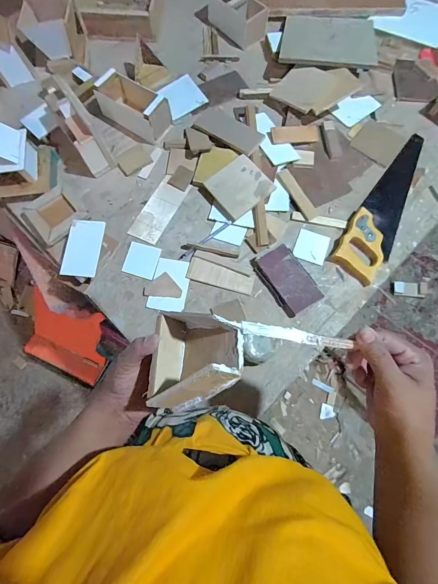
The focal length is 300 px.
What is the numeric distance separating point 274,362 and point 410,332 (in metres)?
0.850

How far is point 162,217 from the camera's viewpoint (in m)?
0.662

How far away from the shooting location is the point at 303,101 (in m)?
0.700

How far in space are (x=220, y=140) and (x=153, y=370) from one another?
1.899ft

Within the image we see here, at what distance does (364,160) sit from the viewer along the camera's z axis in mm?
693

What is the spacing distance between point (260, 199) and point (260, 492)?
53.6cm

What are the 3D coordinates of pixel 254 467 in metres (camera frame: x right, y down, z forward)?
(0.033, 0.167, 0.283)

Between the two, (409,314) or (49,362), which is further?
(49,362)

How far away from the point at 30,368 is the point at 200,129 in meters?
1.176

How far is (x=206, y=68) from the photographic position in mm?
773

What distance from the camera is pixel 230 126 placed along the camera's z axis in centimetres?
70.8

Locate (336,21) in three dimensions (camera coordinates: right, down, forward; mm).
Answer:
(303, -697, 770)

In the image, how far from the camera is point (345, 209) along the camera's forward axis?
662 mm

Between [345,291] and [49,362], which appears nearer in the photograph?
[345,291]

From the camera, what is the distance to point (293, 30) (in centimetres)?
76.8

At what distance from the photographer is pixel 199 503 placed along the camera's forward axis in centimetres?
23.8

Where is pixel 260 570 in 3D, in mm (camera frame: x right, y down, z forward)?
(28, 186, 200)

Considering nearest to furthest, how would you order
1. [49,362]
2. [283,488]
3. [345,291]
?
[283,488] → [345,291] → [49,362]

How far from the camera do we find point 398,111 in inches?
28.80

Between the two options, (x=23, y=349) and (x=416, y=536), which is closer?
(x=416, y=536)

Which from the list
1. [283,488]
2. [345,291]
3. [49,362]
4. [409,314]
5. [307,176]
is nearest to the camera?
[283,488]

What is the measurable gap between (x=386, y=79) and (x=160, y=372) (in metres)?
0.901

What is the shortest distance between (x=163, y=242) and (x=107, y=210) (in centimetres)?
15.7
